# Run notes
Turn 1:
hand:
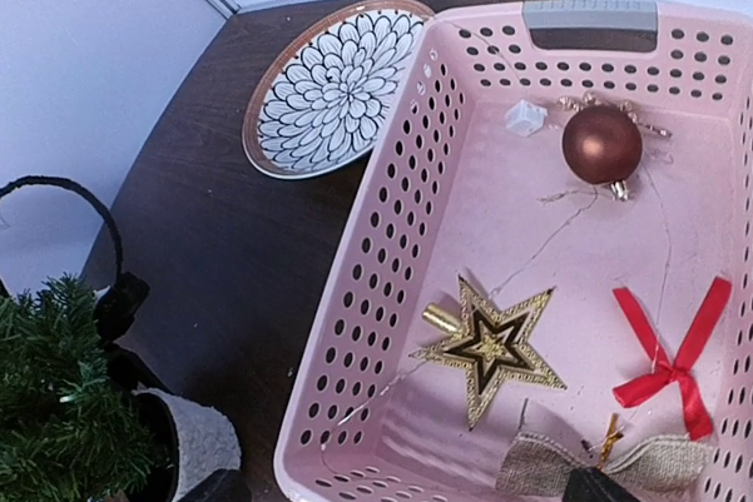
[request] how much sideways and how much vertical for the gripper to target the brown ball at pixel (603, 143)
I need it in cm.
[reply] 11.0 centimeters right, then 6.8 centimeters up
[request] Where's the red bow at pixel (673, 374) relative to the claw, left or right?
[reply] right
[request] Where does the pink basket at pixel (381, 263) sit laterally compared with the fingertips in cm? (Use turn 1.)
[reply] 1.2 centimeters left
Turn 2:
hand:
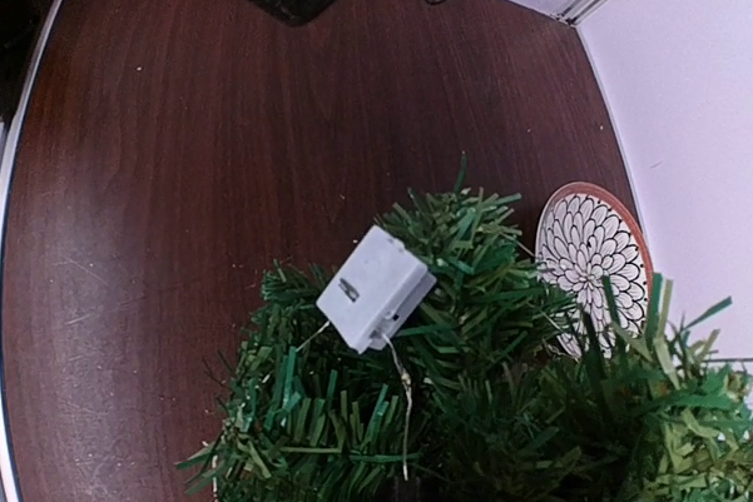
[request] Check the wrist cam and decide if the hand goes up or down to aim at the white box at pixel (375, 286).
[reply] up
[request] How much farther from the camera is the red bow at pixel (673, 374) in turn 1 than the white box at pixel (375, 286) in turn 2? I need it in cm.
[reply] 8.6 centimeters
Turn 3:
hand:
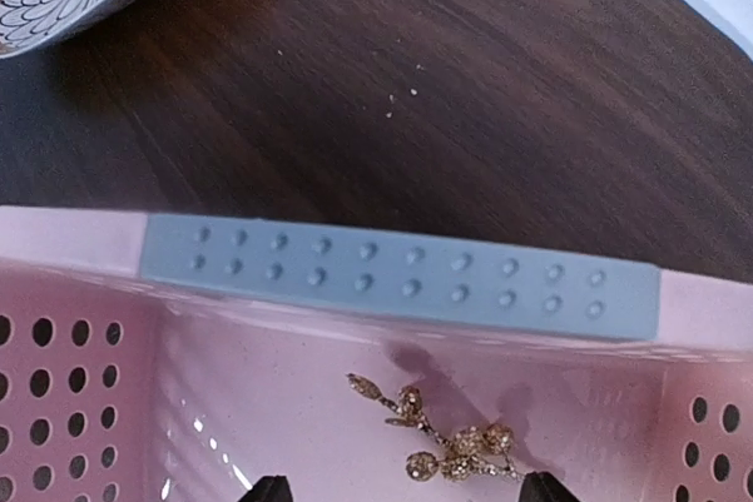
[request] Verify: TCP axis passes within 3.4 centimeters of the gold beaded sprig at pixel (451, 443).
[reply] yes
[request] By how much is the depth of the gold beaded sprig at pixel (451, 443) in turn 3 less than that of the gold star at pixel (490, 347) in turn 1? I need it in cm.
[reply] 11.3 centimeters
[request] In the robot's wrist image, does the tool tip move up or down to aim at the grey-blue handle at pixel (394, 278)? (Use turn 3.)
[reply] up
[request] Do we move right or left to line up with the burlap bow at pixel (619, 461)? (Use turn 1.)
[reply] right
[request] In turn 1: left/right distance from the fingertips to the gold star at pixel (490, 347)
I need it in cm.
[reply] 5.1 centimeters right
